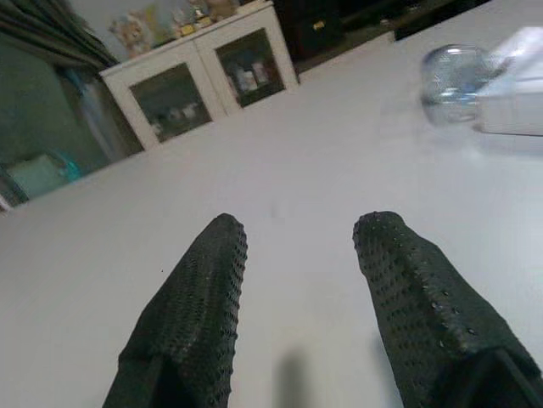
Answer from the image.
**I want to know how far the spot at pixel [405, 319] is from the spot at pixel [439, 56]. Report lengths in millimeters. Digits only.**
295

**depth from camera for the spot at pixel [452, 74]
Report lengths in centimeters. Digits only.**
29.0

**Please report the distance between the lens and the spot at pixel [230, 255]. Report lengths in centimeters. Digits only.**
8.0

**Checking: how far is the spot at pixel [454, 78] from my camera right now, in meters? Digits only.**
0.290

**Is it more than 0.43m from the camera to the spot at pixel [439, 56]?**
no

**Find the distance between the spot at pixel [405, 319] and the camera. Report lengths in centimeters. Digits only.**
7.0

